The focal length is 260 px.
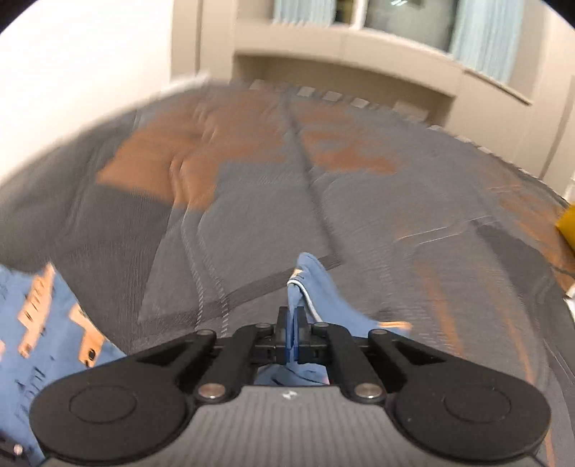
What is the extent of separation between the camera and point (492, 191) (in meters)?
0.533

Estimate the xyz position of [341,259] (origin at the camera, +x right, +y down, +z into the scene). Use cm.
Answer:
(5.5, 1.4, 29.4)

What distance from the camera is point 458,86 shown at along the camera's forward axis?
3.401 ft

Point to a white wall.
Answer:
[90,64]

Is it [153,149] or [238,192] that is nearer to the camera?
[238,192]

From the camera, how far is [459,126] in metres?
1.178

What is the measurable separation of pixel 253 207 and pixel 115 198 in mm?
218

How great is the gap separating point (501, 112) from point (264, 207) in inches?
61.05

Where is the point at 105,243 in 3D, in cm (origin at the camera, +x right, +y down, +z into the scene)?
(-22.9, -0.5, 26.6)

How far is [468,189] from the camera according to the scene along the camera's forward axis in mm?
502

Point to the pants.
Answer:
[46, 323]

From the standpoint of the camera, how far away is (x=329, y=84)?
1584mm

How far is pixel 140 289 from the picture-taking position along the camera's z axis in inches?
9.03

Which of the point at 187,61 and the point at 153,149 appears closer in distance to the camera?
the point at 153,149

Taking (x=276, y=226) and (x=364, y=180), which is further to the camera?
(x=364, y=180)

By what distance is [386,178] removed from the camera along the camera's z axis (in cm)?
46.1

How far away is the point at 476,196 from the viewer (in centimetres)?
48.4

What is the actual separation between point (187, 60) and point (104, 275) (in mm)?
1888

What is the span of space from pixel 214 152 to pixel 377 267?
1.172 feet
